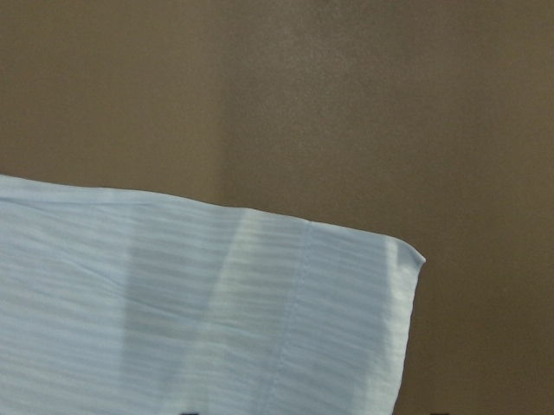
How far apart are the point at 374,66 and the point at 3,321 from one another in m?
0.189

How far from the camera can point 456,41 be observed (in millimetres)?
174

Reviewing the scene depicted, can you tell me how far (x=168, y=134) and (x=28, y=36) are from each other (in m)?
0.080

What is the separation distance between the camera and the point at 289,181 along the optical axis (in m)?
0.168

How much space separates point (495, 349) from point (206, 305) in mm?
116

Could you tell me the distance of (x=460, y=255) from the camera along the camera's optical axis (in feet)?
0.535

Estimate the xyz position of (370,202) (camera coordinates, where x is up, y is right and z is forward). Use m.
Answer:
(0.001, 0.039, 0.167)

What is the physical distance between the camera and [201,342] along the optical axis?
160mm

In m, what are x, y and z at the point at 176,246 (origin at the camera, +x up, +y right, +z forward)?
(-0.017, -0.042, 0.166)

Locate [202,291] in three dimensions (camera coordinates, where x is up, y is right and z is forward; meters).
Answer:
(-0.035, -0.031, 0.163)

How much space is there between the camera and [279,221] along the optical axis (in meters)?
0.166

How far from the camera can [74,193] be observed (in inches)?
6.68

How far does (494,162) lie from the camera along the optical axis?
167mm

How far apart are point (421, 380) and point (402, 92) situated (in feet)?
0.389

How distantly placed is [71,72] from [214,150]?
7.4 cm

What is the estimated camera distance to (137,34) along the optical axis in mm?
178

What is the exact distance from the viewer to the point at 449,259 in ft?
0.534

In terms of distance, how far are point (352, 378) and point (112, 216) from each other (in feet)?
0.385
